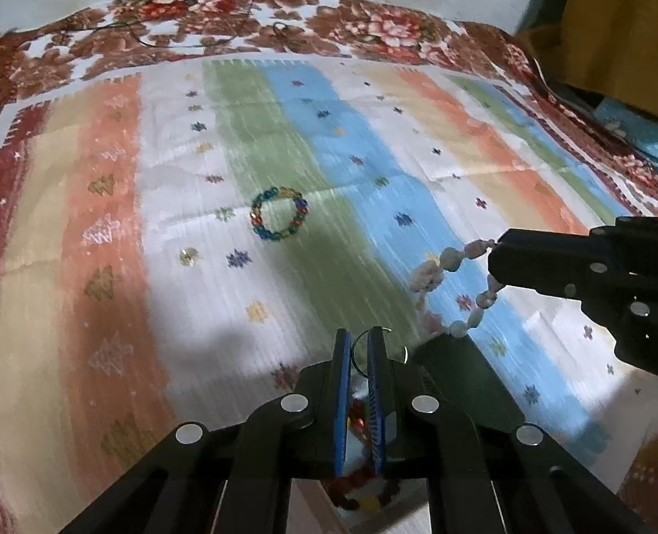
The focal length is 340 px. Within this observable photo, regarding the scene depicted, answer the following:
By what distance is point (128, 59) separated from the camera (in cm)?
49.8

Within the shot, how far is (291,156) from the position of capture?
0.408 metres

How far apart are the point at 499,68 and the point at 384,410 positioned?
1291 millimetres

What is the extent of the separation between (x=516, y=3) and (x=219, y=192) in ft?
5.030

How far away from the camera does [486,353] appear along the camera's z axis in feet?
0.938

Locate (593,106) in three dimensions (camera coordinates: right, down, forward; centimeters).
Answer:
(95.8, -59.0, 84.4)

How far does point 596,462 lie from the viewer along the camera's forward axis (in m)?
0.223

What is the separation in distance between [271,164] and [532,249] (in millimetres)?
334

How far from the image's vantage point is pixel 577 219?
0.484 m

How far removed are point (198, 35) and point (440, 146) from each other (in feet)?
1.966

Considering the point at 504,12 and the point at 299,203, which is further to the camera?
the point at 504,12

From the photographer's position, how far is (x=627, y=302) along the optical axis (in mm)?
77

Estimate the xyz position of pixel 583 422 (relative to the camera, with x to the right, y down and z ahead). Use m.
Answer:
(0.260, 0.167, 0.249)

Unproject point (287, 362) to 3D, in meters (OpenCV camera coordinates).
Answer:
(-0.033, 0.074, 0.254)

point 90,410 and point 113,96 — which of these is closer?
point 90,410

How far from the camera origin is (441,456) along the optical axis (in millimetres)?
60

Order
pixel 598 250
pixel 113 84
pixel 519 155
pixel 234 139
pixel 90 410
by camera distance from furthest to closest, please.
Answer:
pixel 519 155 → pixel 113 84 → pixel 234 139 → pixel 90 410 → pixel 598 250

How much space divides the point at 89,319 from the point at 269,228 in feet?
0.639

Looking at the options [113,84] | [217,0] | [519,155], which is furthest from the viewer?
[217,0]

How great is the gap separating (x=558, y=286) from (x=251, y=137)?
0.405 meters

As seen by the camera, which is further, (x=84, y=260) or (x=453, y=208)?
(x=453, y=208)

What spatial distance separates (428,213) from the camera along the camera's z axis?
0.394m

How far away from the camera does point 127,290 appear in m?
0.255
